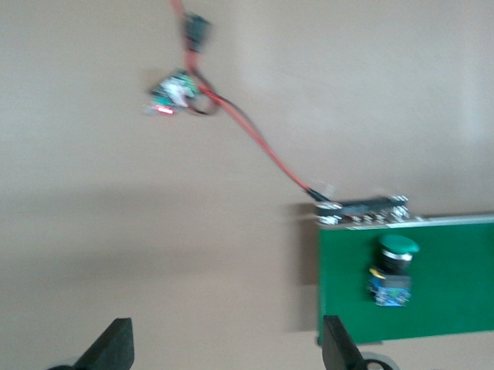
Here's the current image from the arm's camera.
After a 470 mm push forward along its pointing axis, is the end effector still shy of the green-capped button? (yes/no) No
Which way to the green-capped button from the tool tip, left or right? Right
